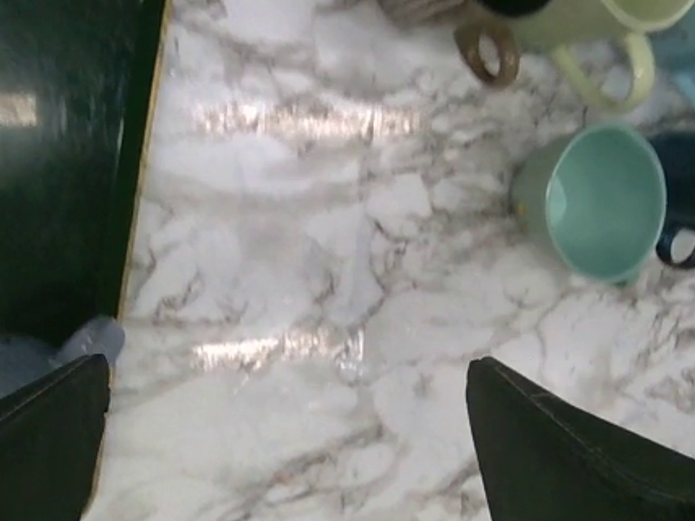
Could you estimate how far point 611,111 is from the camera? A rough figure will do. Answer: 36 cm.
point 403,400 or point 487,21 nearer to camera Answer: Point 487,21.
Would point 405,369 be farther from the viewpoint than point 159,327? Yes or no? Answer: Yes.
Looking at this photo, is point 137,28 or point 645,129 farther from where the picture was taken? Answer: Point 645,129.
